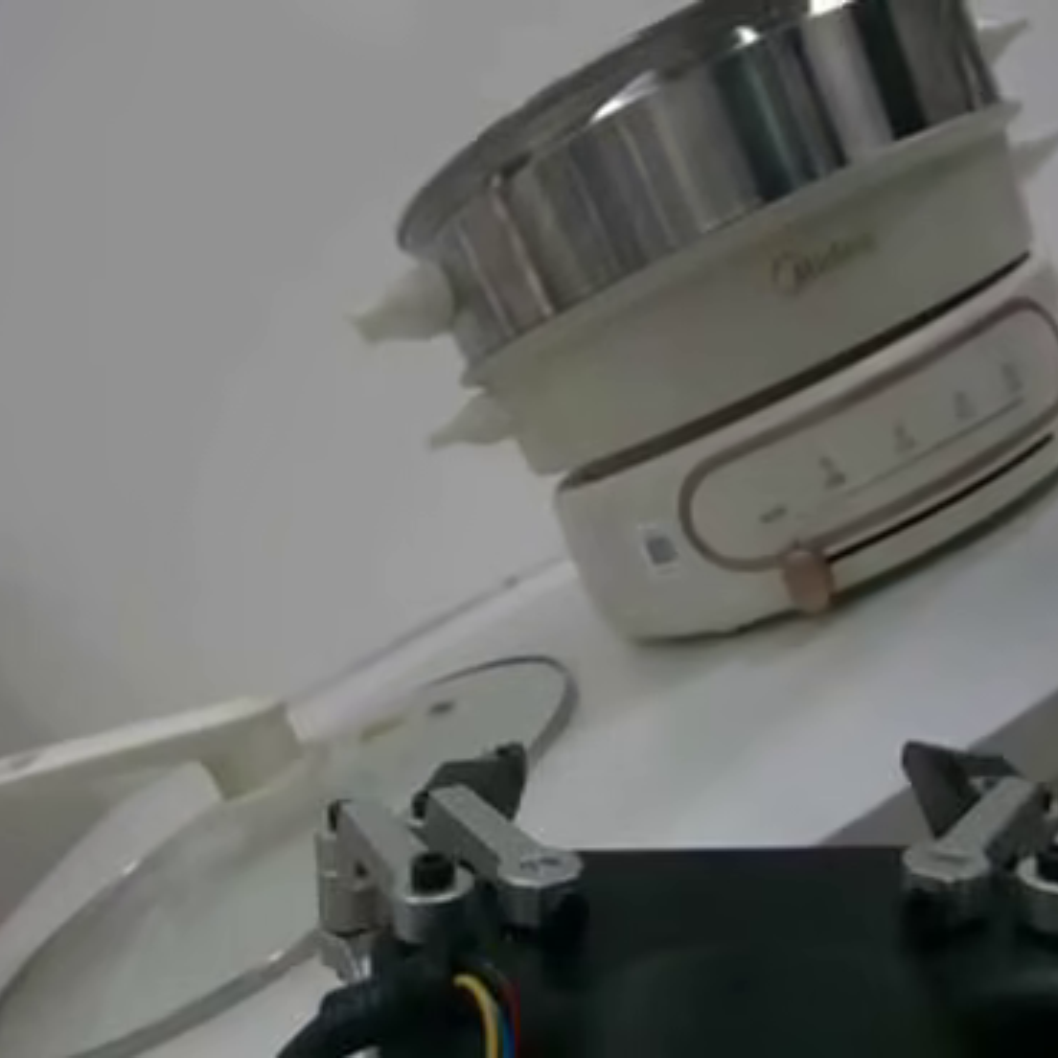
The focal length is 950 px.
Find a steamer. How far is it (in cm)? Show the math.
Location: (717, 130)
Edges: (608, 53), (901, 564)
Size in pixels = √((901 - 608)² + (564 - 53)²) = 589 px
True size ≈ 22.2 cm
Distance from the camera = focal length · true size / size in pixels = 950 · 22.2 / 589 = 35.8 cm
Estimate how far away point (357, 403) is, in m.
0.809
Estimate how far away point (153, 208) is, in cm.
75.5
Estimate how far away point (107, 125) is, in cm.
74.0
